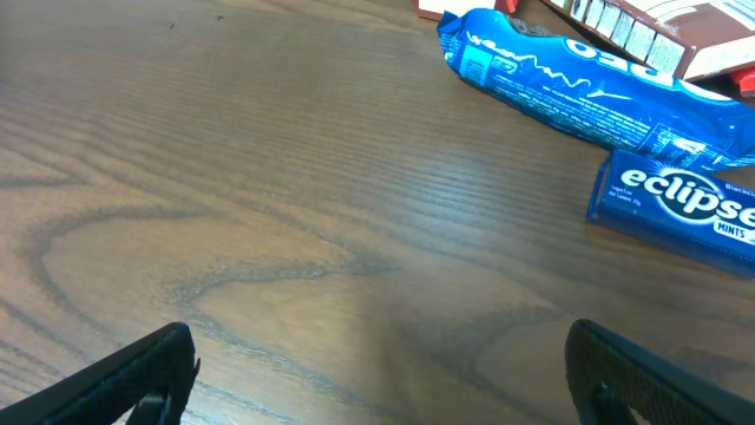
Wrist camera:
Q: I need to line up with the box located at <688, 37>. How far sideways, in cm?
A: right: 16.3 cm
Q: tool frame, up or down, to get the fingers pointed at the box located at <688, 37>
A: up
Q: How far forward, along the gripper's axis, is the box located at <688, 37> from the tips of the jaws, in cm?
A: 14.7 cm
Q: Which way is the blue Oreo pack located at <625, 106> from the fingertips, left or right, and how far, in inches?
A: right: 5.0 in
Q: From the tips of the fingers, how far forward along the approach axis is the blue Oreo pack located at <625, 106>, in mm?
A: 128 mm
